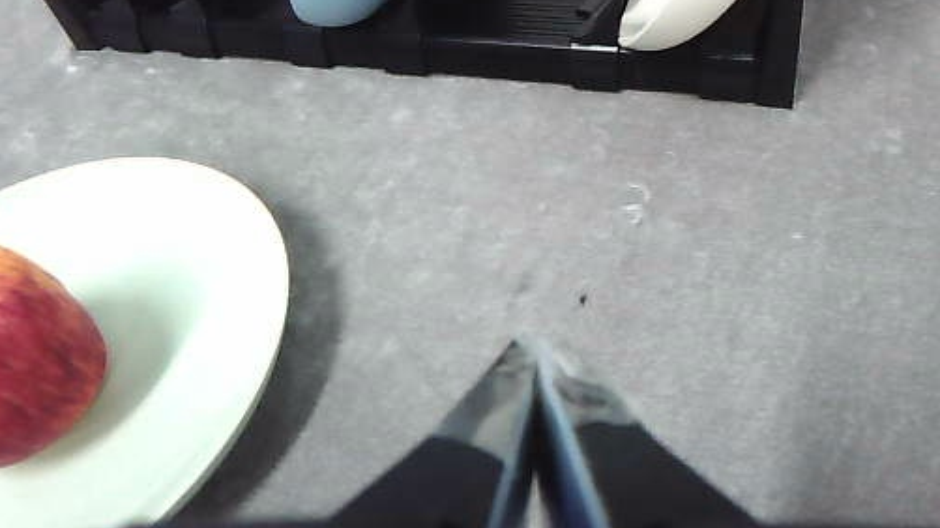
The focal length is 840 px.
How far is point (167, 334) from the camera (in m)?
0.332
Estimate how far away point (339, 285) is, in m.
0.342
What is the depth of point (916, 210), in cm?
32.2
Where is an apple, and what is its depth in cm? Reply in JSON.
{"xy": [12, 347], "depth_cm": 26.9}
